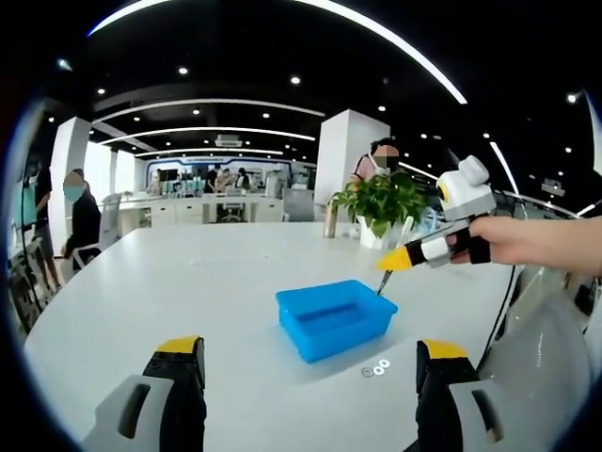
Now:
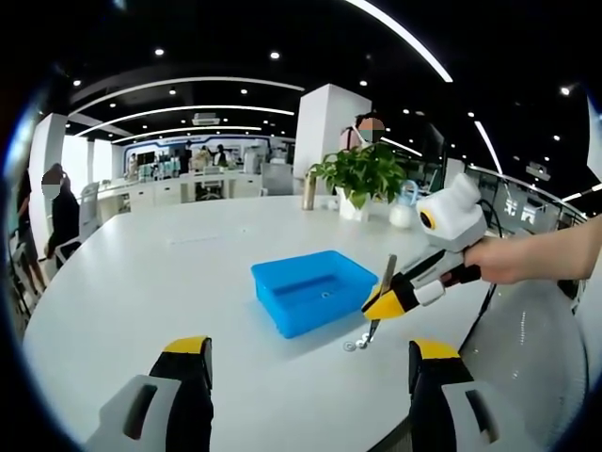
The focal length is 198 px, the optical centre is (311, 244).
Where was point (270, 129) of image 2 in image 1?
[291, 154]
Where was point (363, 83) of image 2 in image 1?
[382, 108]
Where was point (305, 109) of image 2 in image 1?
[325, 135]
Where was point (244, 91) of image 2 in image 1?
[266, 115]
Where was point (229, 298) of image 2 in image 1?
[251, 321]
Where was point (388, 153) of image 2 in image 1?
[407, 181]
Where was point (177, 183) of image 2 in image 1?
[199, 202]
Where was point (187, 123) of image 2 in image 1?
[210, 144]
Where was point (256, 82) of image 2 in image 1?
[277, 106]
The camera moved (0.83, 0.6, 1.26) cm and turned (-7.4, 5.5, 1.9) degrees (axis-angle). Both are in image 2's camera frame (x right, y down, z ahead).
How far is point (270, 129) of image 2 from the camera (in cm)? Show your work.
Same point in image 1: (291, 154)
Lens distortion: too large to triangulate
Estimated depth ≈ 443.2 cm
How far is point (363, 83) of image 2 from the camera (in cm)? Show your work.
Same point in image 1: (382, 108)
Lens distortion: too large to triangulate
Estimated depth ≈ 240.5 cm
